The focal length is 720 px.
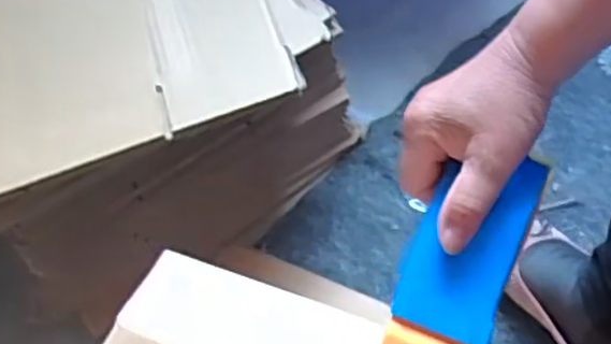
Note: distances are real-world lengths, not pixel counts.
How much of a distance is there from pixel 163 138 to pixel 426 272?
0.342 m

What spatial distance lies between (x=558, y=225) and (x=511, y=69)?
16.27 inches

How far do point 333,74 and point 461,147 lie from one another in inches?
17.59

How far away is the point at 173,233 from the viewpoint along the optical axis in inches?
33.13

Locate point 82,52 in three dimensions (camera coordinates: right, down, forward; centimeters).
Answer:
(-22.3, -12.3, 77.9)

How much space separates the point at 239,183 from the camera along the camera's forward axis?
0.848 metres

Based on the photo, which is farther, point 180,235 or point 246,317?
point 180,235

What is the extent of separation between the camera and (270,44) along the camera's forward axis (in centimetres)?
73.1

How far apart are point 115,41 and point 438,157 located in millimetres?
462

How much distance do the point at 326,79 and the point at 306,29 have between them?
9.8cm

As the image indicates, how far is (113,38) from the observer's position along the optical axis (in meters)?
0.776

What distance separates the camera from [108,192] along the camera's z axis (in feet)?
2.571

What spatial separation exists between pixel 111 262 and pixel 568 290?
1.585ft

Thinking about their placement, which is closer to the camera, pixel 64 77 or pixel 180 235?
pixel 64 77

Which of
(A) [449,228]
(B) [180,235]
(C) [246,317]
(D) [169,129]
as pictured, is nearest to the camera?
(A) [449,228]

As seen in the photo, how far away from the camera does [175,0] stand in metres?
0.782

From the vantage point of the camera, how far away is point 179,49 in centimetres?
74.1

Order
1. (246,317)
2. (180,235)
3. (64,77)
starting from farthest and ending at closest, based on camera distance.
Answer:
(180,235) > (64,77) > (246,317)

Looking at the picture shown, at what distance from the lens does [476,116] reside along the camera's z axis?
392 millimetres

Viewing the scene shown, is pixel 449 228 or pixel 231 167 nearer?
pixel 449 228

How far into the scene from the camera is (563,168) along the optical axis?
0.786m

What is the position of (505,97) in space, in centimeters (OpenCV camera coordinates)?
(11.0, -4.1, 38.7)

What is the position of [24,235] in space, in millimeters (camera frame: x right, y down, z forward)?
(-268, 61, 762)
